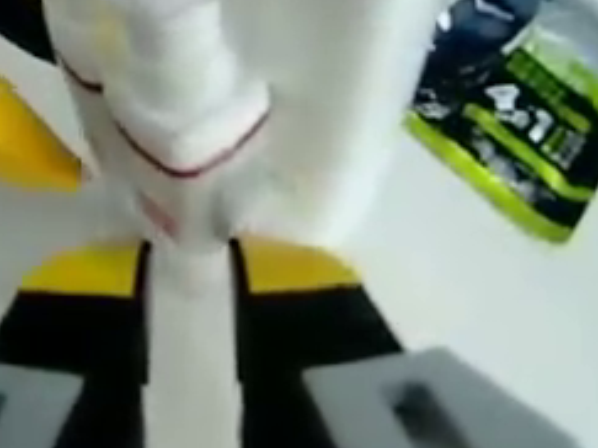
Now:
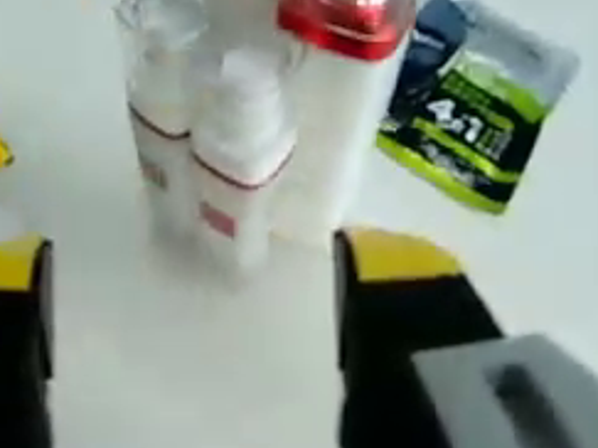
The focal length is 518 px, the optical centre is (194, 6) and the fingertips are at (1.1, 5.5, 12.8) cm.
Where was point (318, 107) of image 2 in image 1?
[307, 59]
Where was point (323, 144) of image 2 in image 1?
[316, 117]
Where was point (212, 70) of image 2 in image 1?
out of view
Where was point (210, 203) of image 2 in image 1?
[146, 192]
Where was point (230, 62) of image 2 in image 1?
out of view
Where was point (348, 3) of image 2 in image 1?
out of view
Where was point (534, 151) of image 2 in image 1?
out of view
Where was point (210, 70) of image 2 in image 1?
out of view
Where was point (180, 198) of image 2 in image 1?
[123, 183]
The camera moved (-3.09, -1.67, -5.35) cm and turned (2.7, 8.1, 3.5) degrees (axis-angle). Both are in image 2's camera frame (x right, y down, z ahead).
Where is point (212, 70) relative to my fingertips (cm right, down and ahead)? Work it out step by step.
In image 1: out of view, so can't triangulate
Depth: about 14.0 cm
Right of the camera = (x - centre x) * depth / focal length = (212 - 194) * 14.0 / 518 = 0.5 cm
Down from the camera = (y - centre y) * depth / focal length = (70 - 6) * 14.0 / 518 = 1.7 cm
Offset = (right, down, depth) - fingertips = (0.5, 1.7, 14.0) - (1.1, 5.5, 12.8) = (-0.6, -3.8, 1.2) cm
Would the fingertips close on that exact spot? no
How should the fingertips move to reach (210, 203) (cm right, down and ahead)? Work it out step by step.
In image 1: (146, 192)
Lens distortion: small
With the camera's turn undone = (146, 192) rotated by (-2.7, -8.1, -3.5) degrees = (82, 230)
Disparity in x = 82 - 210 = -128 px
Pixels from centre = 82 - 194 = -112 px
Depth = (focal length * move right - pixels from centre * move ahead) / disparity = (518 * (-3.09) - (-112) * (-5.35)) / (-128) = (-1600.62 - 599.2) / (-128) = -2199.82 / (-128) = 17.2 cm
Right of the camera: about 0.6 cm
Down from the camera: about 6.9 cm
Offset = (right, down, depth) - fingertips = (0.6, 6.9, 17.2) - (1.1, 5.5, 12.8) = (-0.5, 1.4, 4.4) cm
Would the fingertips close on that exact spot? no
